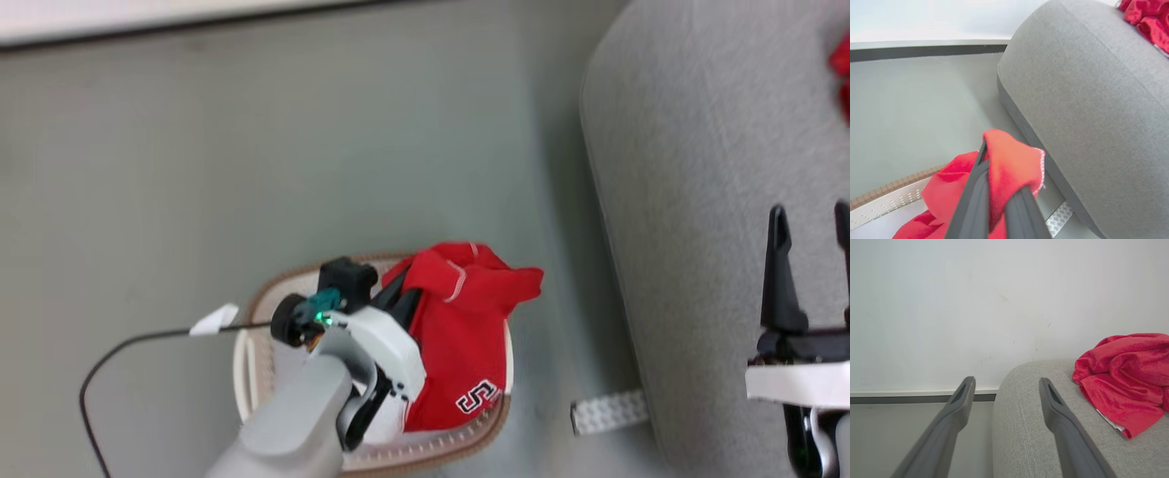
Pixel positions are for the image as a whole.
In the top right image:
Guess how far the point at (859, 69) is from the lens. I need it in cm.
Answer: 39.9
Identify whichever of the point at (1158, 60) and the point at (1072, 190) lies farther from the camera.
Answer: point at (1072, 190)
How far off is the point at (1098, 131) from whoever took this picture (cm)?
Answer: 30.8
